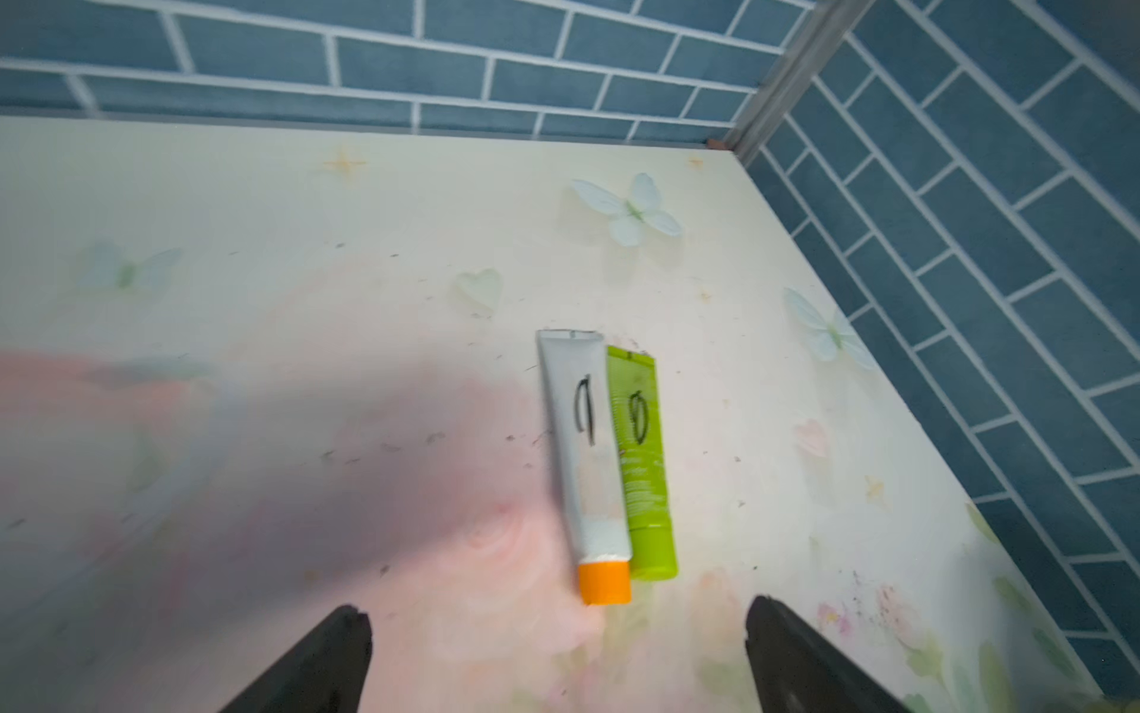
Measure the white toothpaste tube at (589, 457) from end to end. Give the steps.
Real size ≈ 16.3 cm
Opposite edges: (569, 330), (612, 603)
Apparent size = sqrt((612 - 569)^2 + (603 - 330)^2) = 276 px
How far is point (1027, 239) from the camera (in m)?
0.349
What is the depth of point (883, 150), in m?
0.415
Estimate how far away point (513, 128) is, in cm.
39.7
